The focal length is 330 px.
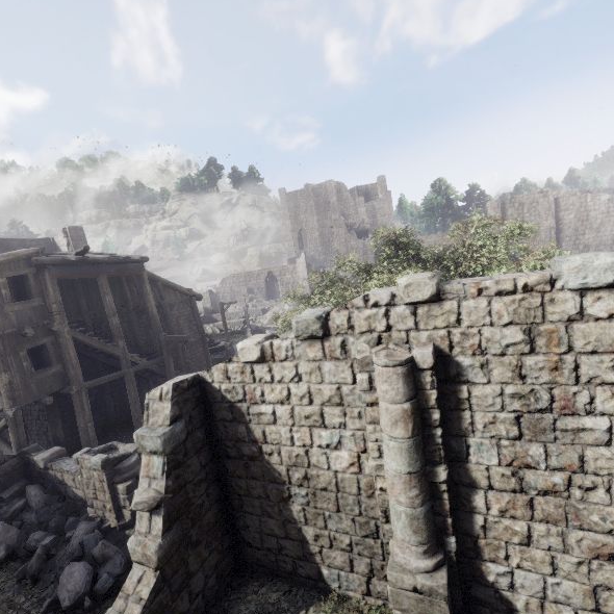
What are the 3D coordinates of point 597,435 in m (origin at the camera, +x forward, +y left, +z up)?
(4.79, -4.29, -1.90)

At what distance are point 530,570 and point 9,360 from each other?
16717 mm

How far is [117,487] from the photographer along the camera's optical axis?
9.79 meters

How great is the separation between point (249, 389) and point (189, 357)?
1692cm

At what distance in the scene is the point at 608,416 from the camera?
15.4 ft

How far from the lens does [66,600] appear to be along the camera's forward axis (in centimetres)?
807

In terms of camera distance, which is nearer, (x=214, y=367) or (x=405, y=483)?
(x=405, y=483)

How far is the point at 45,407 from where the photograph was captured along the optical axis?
1528 cm

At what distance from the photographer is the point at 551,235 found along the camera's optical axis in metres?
36.4

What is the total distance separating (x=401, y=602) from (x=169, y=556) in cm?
447

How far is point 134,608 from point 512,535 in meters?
6.85

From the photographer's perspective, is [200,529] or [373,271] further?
[373,271]

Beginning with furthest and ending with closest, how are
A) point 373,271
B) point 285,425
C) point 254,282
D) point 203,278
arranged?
point 203,278 → point 254,282 → point 373,271 → point 285,425

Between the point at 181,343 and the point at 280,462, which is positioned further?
the point at 181,343

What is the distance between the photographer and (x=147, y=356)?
19.8 meters

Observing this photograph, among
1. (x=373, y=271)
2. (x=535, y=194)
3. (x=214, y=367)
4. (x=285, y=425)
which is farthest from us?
(x=535, y=194)

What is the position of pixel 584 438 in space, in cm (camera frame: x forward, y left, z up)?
(487, -416, -198)

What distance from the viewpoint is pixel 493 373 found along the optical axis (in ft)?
17.2

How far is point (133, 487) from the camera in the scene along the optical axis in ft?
32.4

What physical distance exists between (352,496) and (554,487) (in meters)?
3.53

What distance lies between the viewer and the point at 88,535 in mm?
9485

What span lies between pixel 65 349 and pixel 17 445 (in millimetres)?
3813

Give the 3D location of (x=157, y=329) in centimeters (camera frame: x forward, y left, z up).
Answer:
(1834, 814, -124)
